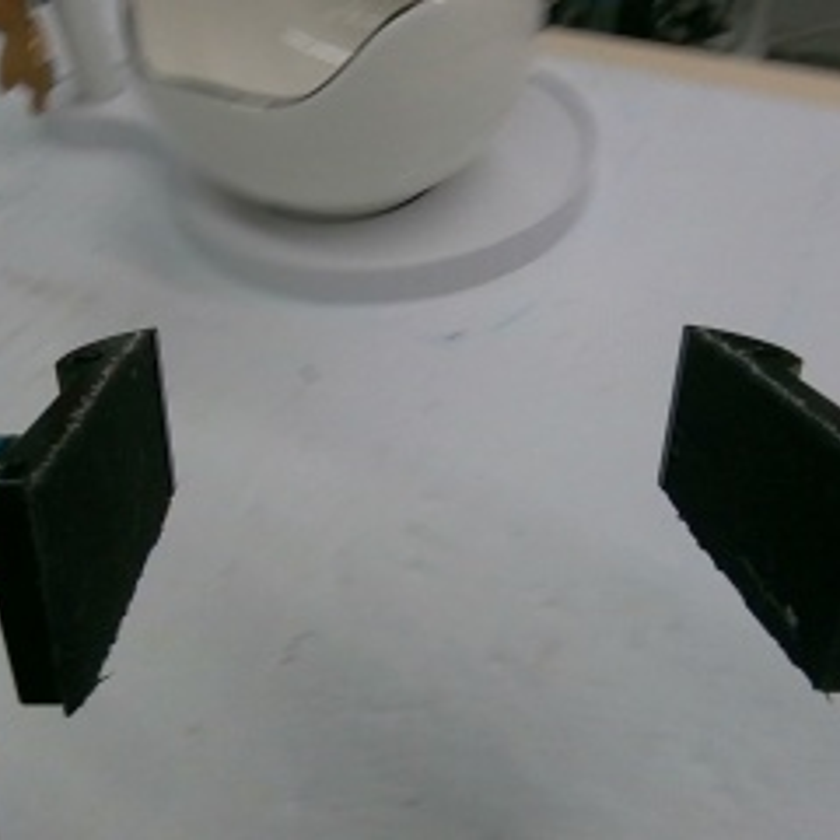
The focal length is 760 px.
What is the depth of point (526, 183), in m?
0.271
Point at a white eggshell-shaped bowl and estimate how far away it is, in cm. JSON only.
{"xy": [334, 96], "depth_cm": 20.2}
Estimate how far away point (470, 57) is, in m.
0.206
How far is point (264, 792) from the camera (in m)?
0.155
